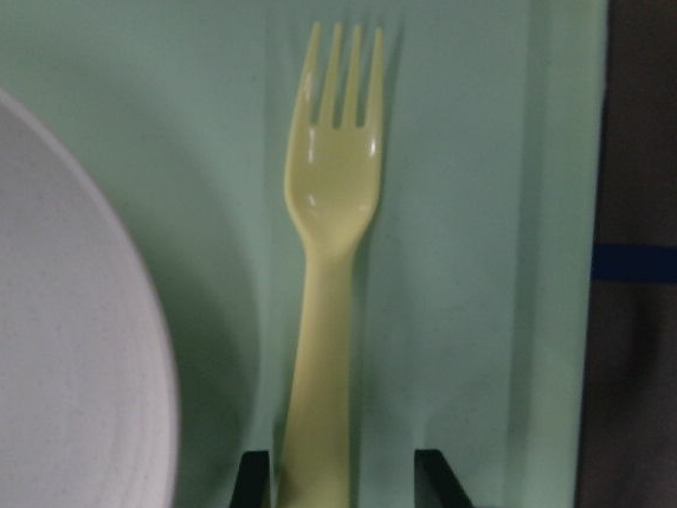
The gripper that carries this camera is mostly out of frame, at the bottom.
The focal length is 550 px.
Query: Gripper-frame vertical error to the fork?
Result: 9.3 centimeters up
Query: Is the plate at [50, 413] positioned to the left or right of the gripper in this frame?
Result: left
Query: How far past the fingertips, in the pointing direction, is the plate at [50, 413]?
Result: 0.6 centimeters
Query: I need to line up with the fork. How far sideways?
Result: 0.3 centimeters to the left
